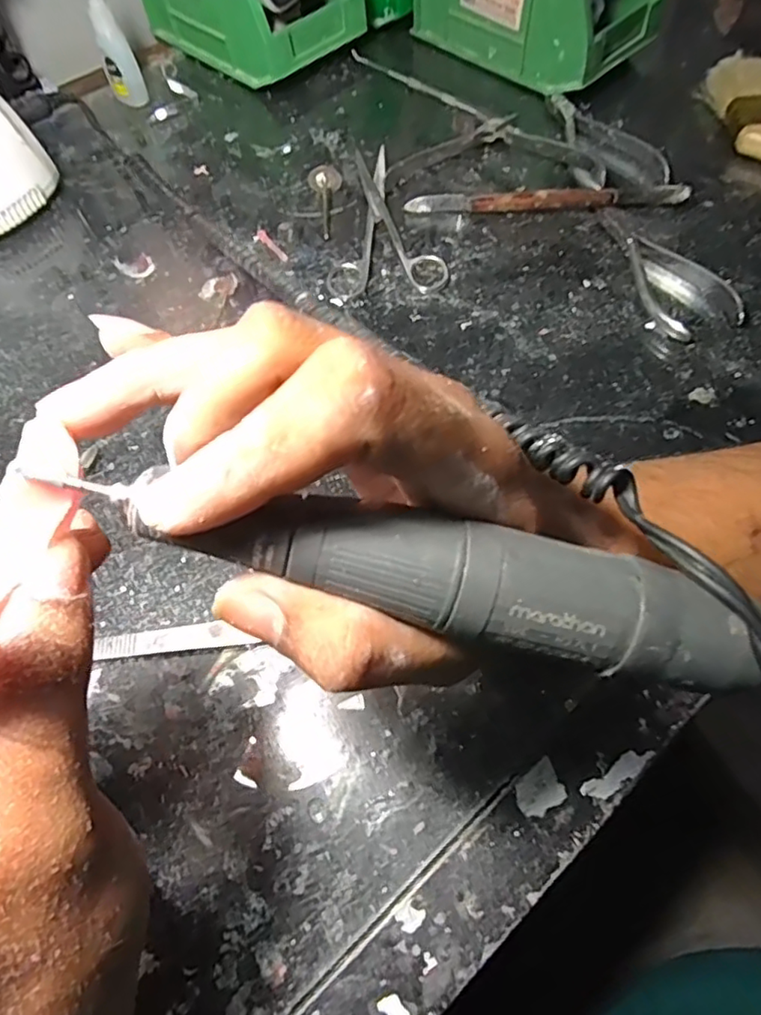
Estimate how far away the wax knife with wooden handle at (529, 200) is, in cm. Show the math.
Edges: (403, 207), (690, 193)
Real size across the view: about 18.4 cm
Size in pixels = sqrt((690 - 403)^2 + (207 - 193)^2) = 287 px
Focal length: about 600 px
Depth = focal length * real size / size in pixels = 600 * 18.4 / 287 = 38.5 cm
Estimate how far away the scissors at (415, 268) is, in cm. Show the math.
Edges: (357, 149), (356, 299)
Real size across the view: about 9.7 cm
Size in pixels = sqrt((357 - 356)^2 + (299 - 149)^2) = 150 px
Depth = focal length * real size / size in pixels = 600 * 9.7 / 150 = 38.8 cm
